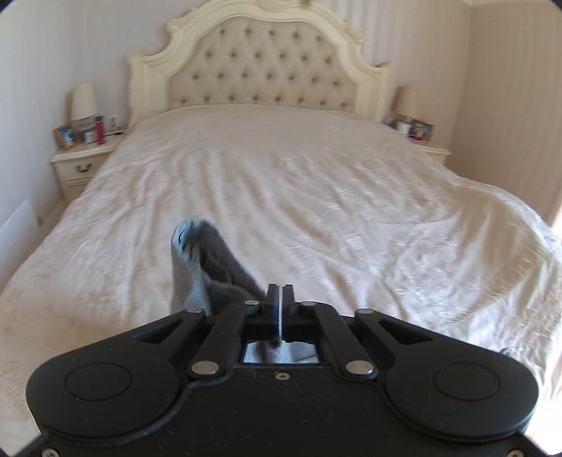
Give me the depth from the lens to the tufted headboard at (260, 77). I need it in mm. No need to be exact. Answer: roughly 1620 millimeters
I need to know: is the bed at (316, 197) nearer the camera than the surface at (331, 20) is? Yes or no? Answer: yes
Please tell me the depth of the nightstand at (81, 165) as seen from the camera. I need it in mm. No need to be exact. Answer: roughly 1248 millimeters
